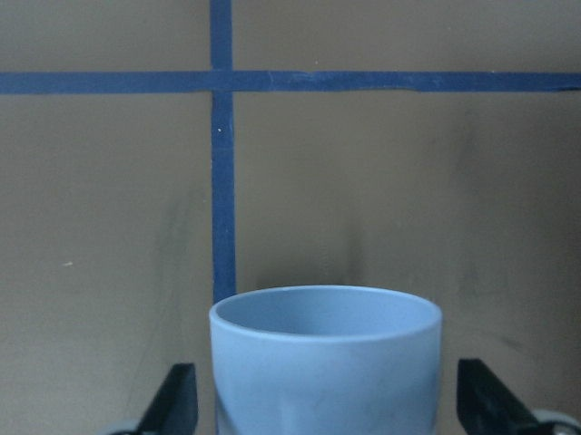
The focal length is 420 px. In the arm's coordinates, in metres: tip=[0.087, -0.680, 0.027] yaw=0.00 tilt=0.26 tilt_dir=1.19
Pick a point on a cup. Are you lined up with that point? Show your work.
Cup: pixel (313, 360)
Where the gripper would land: (323, 370)
Gap right in the picture ~ -0.011 m
Gap up in the picture ~ 0.014 m
Picture right, in the arm's axes = (cos(yaw), sin(yaw)) = (cos(0.00), sin(0.00)) = (1.000, 0.000)
Picture up, in the arm's axes = (-sin(yaw), cos(yaw)) = (0.000, 1.000)
Move = gap right * picture right + gap up * picture up = -0.011 * (1.000, 0.000) + 0.014 * (0.000, 1.000) = (-0.011, 0.014) m
Goal = tip + move = (0.087, -0.680) + (-0.011, 0.014) = (0.076, -0.666) m
Length of the move = sqrt((-0.011)**2 + 0.014**2) = 0.018 m
Lined up (within 0.02 m)? 0.018 < 0.02, so yes
